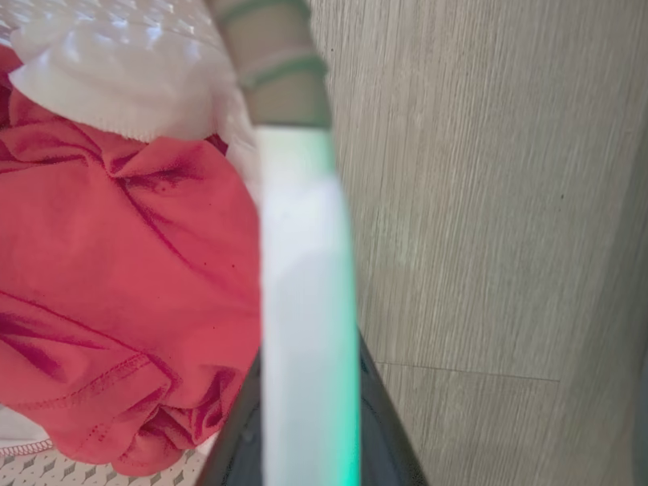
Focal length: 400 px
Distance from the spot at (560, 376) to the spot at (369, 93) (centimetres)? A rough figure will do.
Approximately 23 cm.
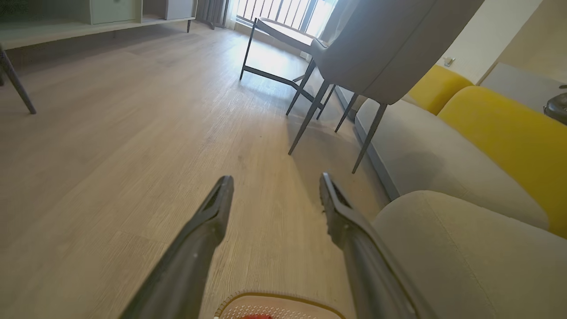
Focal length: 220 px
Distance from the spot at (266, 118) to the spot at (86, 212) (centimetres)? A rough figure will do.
Approximately 100 cm.
